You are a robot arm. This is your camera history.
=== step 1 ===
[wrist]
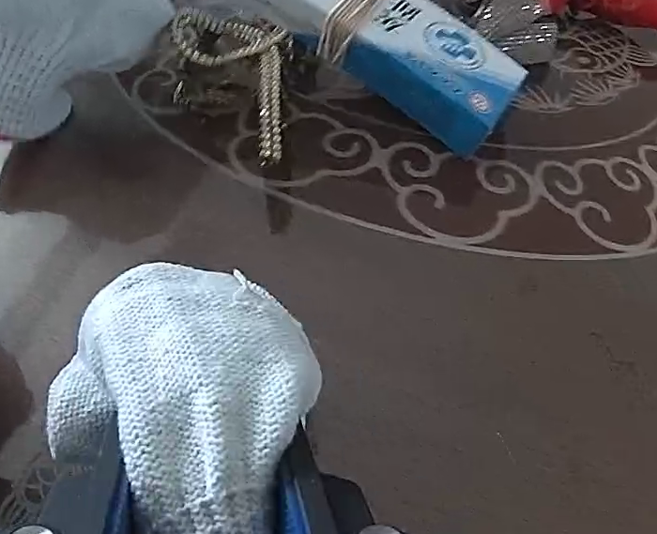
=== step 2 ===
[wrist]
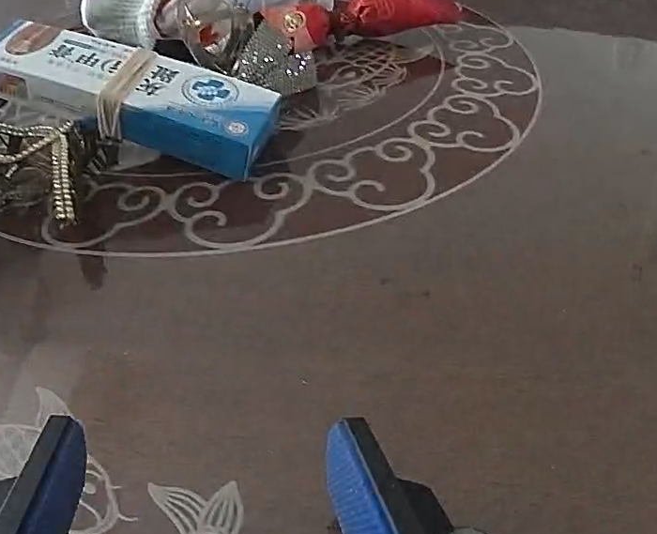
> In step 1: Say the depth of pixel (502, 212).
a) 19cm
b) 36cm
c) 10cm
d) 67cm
a)
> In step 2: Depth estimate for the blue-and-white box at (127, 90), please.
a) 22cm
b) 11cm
a)
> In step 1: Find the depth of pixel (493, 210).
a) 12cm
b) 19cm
b)
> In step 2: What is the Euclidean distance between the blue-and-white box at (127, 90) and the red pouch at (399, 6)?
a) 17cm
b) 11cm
a)
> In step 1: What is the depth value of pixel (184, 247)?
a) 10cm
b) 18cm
b)
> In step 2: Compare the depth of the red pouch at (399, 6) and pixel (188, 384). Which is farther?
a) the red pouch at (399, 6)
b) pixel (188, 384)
a)
